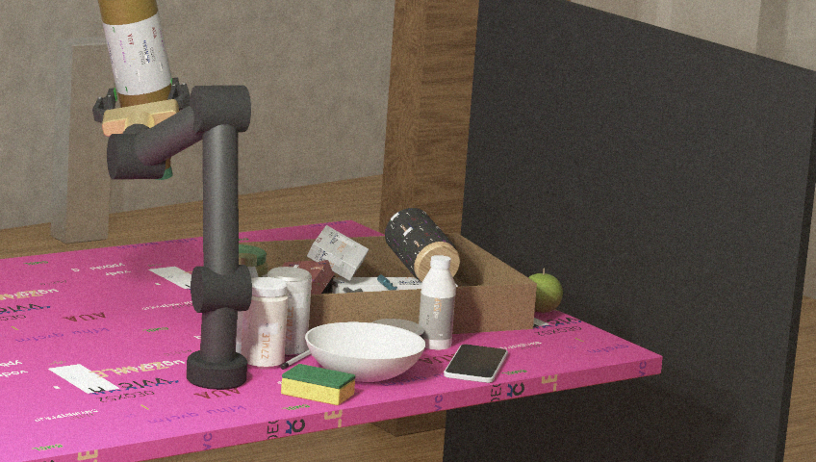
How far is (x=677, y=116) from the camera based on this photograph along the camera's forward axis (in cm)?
419.3

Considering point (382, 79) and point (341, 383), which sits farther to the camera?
point (382, 79)

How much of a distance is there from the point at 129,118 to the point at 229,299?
1.221ft

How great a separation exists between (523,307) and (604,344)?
14.0 centimetres

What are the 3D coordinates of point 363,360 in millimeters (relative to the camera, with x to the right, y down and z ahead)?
(-64, 184, 3601)

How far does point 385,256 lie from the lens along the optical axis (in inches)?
164.12

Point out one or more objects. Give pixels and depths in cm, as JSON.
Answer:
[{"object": "box", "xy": [338, 252], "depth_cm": 397.5}, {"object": "jar", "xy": [419, 242], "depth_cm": 400.3}]

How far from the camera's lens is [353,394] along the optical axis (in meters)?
3.60

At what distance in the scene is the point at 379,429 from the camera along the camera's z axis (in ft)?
18.54

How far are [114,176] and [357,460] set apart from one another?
6.306ft

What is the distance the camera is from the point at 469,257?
416.5cm

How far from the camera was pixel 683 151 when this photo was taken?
4.19 meters

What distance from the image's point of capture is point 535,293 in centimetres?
395.7

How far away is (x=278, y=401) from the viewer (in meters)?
3.55

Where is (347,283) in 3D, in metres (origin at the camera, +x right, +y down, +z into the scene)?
(-0.095, 0.083, 4.001)

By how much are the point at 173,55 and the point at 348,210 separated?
0.70m

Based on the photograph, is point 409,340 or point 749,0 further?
point 749,0

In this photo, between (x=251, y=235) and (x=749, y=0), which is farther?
(x=749, y=0)
